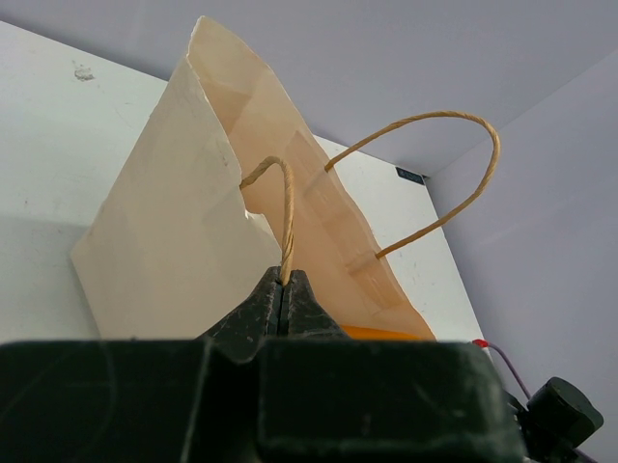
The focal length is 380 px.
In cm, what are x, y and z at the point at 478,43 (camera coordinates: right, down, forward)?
(33.0, -35.7, 69.9)

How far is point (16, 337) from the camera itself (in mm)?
373

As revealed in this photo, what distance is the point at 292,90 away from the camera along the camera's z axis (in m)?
0.728

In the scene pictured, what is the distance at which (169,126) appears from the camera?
263mm

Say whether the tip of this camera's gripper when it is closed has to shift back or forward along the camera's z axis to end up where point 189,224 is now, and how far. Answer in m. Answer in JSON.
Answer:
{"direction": "forward", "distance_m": 0.107}

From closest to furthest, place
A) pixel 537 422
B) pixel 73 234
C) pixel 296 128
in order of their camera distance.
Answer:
1. pixel 296 128
2. pixel 73 234
3. pixel 537 422

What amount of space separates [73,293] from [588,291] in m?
0.887

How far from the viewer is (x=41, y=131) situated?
1.584 ft

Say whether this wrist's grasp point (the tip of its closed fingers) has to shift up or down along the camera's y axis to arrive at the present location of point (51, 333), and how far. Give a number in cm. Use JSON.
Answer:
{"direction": "down", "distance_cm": 8.6}

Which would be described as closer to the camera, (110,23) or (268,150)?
(268,150)

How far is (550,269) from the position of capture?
0.802m

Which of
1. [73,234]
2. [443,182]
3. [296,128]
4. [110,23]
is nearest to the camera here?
[296,128]

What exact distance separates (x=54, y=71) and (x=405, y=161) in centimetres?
77.4

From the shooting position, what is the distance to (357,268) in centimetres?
28.4

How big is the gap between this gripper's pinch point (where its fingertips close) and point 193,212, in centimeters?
12.6

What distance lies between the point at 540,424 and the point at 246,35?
2.343 ft

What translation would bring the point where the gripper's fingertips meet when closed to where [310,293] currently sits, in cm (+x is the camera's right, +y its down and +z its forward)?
(0.8, 0.1, -3.4)

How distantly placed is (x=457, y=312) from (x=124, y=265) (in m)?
0.726

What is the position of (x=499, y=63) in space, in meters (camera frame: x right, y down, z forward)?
(0.395, -0.343, 0.747)

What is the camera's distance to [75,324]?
408 mm

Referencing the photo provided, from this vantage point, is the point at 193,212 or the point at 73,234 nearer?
the point at 193,212

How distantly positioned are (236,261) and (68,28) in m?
0.557

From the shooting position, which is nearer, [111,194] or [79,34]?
[111,194]

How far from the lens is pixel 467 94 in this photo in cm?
81.0

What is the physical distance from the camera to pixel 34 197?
1.452 feet

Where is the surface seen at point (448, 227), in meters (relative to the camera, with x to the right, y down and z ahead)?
(0.392, -0.022, 1.009)

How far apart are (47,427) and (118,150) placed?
576 mm
